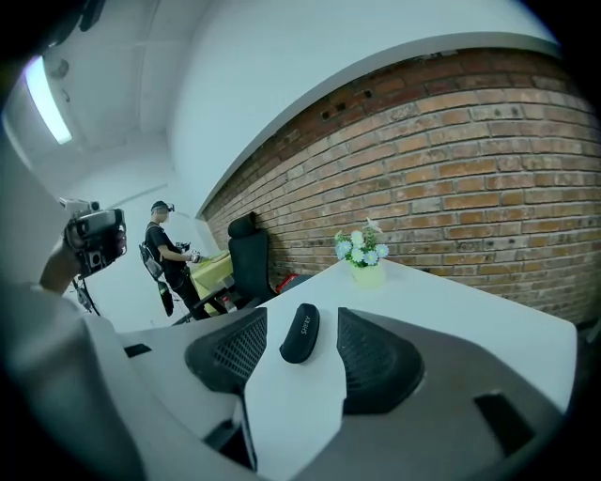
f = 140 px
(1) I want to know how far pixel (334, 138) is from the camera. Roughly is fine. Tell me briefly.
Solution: About 20 inches.
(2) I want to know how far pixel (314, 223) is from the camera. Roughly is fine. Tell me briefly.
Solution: About 31 inches.
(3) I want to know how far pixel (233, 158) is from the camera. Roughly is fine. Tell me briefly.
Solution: About 30 inches.
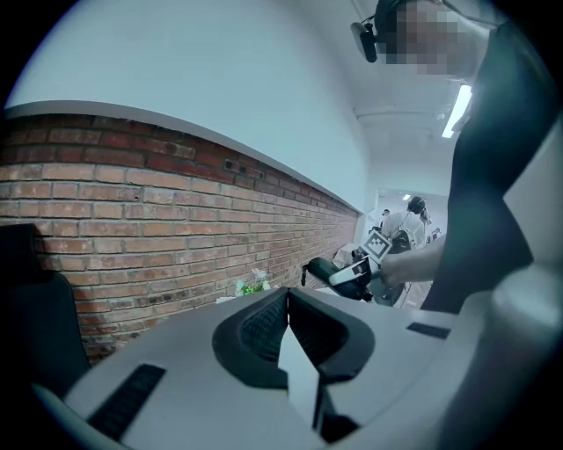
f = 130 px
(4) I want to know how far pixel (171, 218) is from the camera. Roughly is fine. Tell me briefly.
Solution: About 16 inches.
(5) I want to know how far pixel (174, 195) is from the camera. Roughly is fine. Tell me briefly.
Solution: About 16 inches.
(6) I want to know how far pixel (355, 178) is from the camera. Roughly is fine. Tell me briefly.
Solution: About 70 inches.
